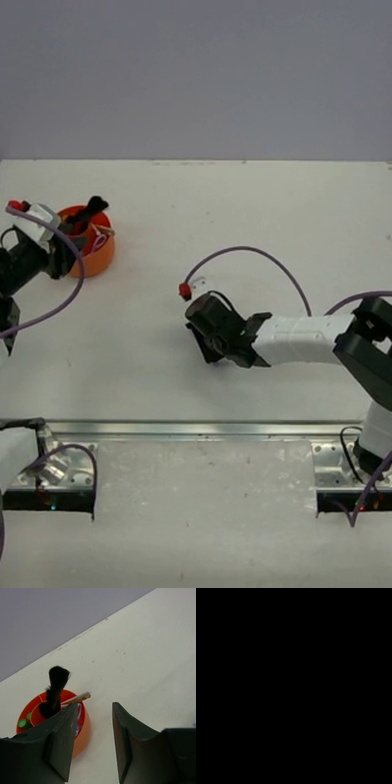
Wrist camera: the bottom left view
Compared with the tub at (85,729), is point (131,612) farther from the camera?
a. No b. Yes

b. Yes

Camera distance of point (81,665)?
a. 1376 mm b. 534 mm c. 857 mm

b. 534 mm

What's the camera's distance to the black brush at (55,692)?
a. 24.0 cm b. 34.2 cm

a. 24.0 cm

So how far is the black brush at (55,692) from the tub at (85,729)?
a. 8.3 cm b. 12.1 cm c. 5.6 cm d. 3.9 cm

b. 12.1 cm

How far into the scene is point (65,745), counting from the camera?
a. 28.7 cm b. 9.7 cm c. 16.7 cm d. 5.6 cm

b. 9.7 cm

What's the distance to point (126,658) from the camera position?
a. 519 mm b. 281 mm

a. 519 mm

